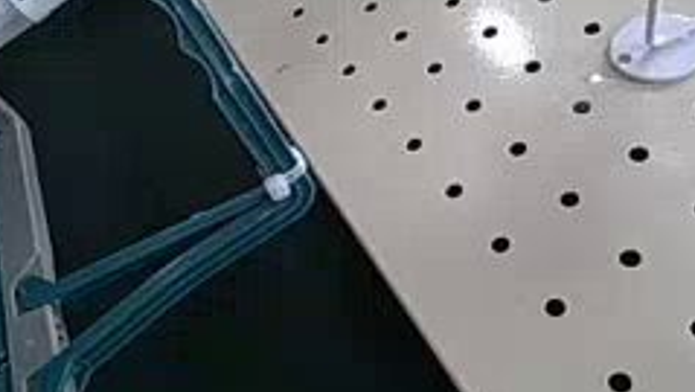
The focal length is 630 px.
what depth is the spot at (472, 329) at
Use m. 0.212
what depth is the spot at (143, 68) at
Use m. 0.375
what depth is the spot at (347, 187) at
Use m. 0.259
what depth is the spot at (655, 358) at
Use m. 0.192
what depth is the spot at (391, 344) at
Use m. 0.228
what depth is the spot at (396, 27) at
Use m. 0.301
